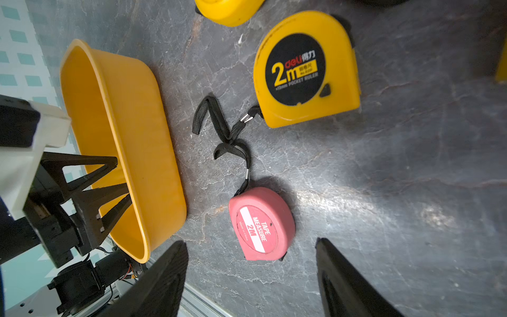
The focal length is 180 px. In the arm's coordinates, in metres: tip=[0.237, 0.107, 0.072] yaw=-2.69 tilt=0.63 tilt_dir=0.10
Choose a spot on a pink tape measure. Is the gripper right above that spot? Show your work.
Pink tape measure: pixel (261, 216)
Going straight down, the gripper lands at: (297, 199)
Error right in the picture ≈ -0.023 m
Error up in the picture ≈ -0.012 m
Picture right, in the arm's axes = (cos(yaw), sin(yaw)) = (cos(-2.69), sin(-2.69)) = (-0.900, -0.436)
Picture up, in the arm's axes = (-sin(yaw), cos(yaw)) = (0.436, -0.900)
Move = error right * picture right + error up * picture up = -0.023 * (-0.900, -0.436) + (-0.012) * (0.436, -0.900) = (0.015, 0.021) m
Target = tip + move = (0.237, 0.107) + (0.015, 0.021) = (0.252, 0.128) m
Length of the move = sqrt(0.015^2 + 0.021^2) = 0.026 m
Lined up (within 0.02 m)? 0.026 >= 0.02, so no
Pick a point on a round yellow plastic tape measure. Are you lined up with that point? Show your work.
Round yellow plastic tape measure: pixel (305, 67)
Going straight down, the gripper lands at: (297, 199)
Error right in the picture ≈ 0.009 m
Error up in the picture ≈ 0.090 m
Picture right, in the arm's axes = (cos(yaw), sin(yaw)) = (cos(-2.69), sin(-2.69)) = (-0.900, -0.436)
Picture up, in the arm's axes = (-sin(yaw), cos(yaw)) = (0.436, -0.900)
Move = error right * picture right + error up * picture up = 0.009 * (-0.900, -0.436) + 0.090 * (0.436, -0.900) = (0.031, -0.085) m
Target = tip + move = (0.237, 0.107) + (0.031, -0.085) = (0.268, 0.022) m
Length of the move = sqrt(0.031^2 + (-0.085)^2) = 0.090 m
Lined up (within 0.02 m)? 0.090 >= 0.02, so no
